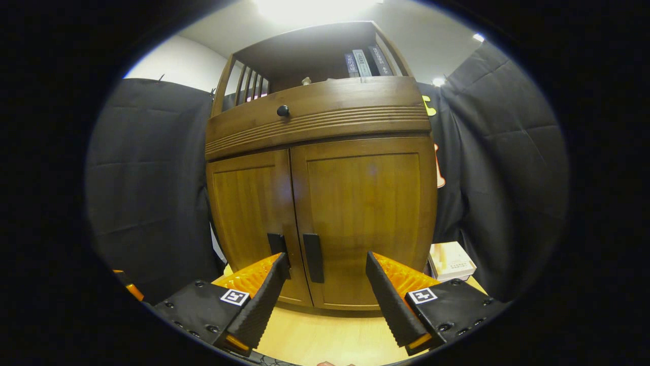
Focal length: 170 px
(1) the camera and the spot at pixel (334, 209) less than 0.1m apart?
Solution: No.
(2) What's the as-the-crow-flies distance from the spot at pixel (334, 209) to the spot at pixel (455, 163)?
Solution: 0.971m.
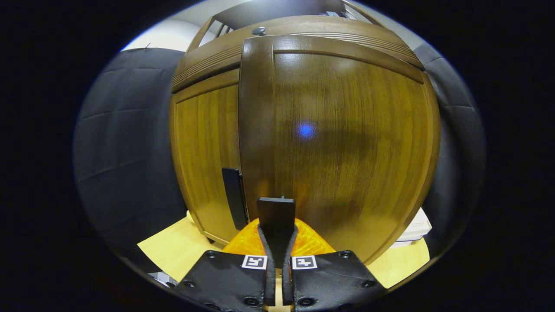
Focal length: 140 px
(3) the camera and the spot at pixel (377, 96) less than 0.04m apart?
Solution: No.
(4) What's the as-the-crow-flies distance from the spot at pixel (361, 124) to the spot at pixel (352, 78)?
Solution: 0.047m.
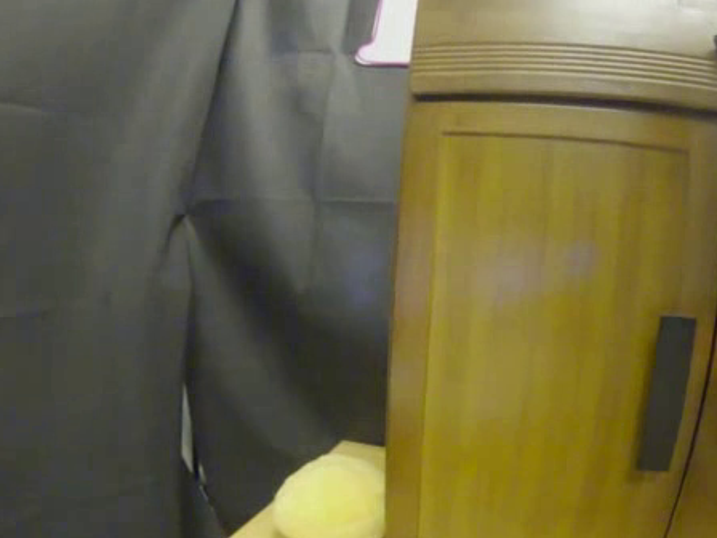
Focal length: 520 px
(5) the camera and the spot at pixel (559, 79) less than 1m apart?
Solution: Yes.
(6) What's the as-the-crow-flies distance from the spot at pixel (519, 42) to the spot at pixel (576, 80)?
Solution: 0.080m.
